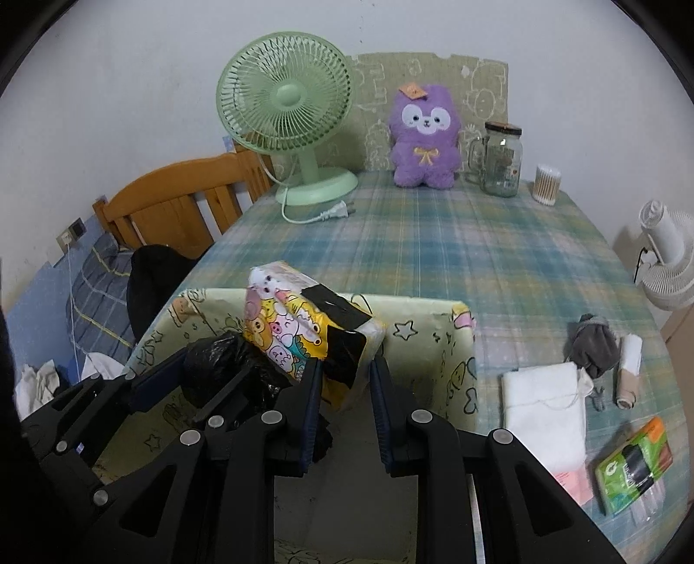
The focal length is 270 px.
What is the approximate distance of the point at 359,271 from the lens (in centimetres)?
31.4

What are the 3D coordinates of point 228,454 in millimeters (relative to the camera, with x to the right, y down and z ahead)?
(-34, 46, 64)

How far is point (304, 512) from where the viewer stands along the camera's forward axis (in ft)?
0.45

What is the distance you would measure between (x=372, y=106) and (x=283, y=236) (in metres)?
0.35

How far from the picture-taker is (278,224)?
1.425ft

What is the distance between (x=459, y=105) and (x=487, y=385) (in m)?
0.53

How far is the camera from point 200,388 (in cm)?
13.3

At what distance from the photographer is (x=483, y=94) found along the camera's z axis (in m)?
0.37

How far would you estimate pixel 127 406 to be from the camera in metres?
0.10

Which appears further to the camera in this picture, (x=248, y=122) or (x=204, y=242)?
(x=204, y=242)

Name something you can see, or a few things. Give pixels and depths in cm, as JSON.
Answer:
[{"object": "pale yellow cartoon-print fabric box", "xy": [433, 333], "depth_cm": 14.4}]

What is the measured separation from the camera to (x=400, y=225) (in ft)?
1.24

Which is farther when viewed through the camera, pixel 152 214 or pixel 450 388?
pixel 152 214

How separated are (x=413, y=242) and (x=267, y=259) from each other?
0.658 feet

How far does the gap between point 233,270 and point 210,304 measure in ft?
0.66

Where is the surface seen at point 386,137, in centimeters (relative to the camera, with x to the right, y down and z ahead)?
(9.1, -35.2, 50.4)

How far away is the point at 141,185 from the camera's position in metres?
0.66

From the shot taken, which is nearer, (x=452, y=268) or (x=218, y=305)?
(x=218, y=305)
